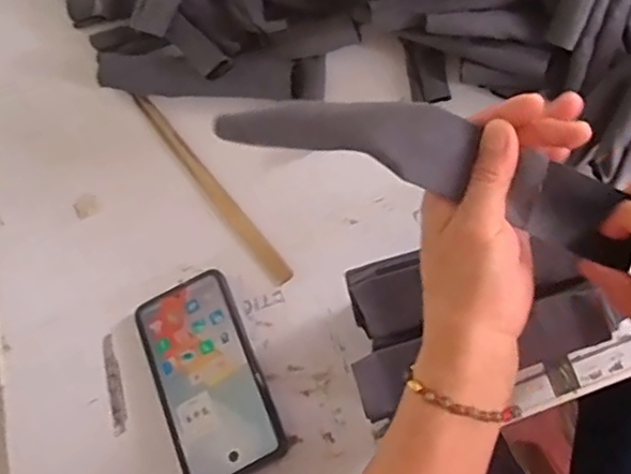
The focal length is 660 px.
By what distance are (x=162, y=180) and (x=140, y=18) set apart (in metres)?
0.150

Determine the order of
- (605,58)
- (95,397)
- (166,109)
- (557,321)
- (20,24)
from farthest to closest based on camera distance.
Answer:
(20,24)
(166,109)
(95,397)
(605,58)
(557,321)

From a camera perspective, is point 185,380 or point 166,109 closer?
point 185,380

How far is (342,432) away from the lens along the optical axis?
0.549 metres

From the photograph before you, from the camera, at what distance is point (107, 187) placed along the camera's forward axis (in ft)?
2.188

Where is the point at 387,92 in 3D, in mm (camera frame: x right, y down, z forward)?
(69, -136, 615)

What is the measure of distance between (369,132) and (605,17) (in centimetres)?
31.7

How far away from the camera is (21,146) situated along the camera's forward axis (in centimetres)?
69.7

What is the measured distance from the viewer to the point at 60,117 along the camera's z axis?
697 mm

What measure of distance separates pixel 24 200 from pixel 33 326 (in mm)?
124

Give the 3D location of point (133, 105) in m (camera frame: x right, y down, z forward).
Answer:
(-0.171, -0.130, 0.684)

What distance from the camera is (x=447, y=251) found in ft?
1.141

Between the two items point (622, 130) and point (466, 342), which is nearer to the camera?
point (466, 342)

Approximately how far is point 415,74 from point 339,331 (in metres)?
0.249

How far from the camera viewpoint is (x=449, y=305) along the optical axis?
347 mm

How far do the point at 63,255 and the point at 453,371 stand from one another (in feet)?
1.405

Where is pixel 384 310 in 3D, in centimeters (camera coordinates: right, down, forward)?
(5.1, 5.2, 47.6)

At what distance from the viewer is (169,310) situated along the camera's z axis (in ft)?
1.977

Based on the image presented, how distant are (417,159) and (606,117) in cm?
26.5

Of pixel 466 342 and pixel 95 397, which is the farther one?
pixel 95 397

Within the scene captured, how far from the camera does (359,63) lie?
63.4 cm

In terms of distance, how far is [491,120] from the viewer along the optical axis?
1.124ft

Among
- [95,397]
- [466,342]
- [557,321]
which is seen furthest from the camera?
[95,397]
